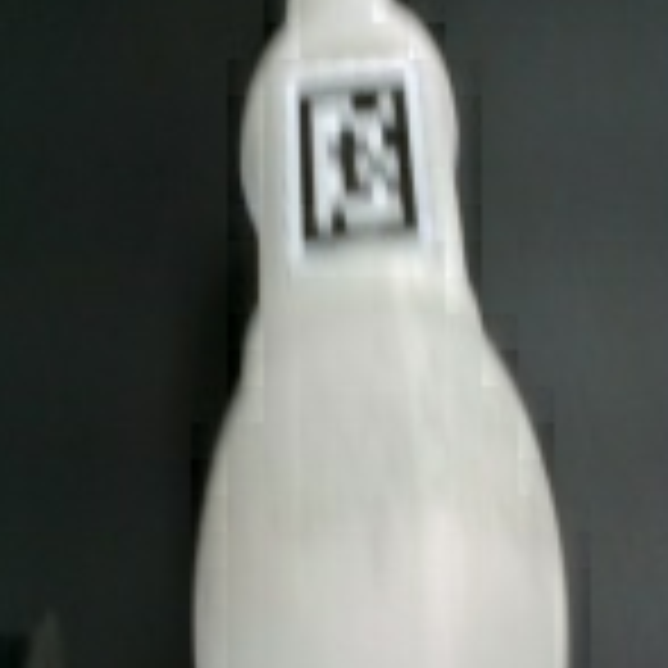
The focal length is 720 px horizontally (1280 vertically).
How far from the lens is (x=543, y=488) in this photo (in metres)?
0.104

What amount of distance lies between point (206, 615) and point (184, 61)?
9.6 cm

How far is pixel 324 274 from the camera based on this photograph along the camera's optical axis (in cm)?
11.3

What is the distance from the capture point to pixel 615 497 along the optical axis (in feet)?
0.519

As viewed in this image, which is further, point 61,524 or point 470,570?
point 61,524

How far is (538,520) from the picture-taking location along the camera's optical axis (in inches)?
3.96

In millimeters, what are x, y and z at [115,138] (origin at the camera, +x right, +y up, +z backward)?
(-51, 26, -170)

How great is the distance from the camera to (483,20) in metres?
0.185

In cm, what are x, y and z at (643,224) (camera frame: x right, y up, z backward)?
(7.6, 1.5, -17.5)

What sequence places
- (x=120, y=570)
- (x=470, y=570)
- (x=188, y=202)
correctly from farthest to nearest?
(x=188, y=202) > (x=120, y=570) > (x=470, y=570)

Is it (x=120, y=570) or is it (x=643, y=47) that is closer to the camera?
(x=120, y=570)

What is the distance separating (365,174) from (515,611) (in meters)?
0.049

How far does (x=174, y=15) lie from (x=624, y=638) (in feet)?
0.432

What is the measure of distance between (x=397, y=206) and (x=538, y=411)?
0.058 m

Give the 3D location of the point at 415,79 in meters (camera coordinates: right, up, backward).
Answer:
(0.015, 0.026, -0.128)

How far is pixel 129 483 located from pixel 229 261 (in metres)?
0.035

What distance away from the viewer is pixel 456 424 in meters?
0.098

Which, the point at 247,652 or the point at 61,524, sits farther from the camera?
the point at 61,524

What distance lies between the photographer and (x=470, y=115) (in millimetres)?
178

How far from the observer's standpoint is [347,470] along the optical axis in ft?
0.311

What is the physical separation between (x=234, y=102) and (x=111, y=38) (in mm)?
31

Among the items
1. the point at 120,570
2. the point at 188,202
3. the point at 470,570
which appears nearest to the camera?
the point at 470,570

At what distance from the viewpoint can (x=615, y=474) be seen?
16.0cm
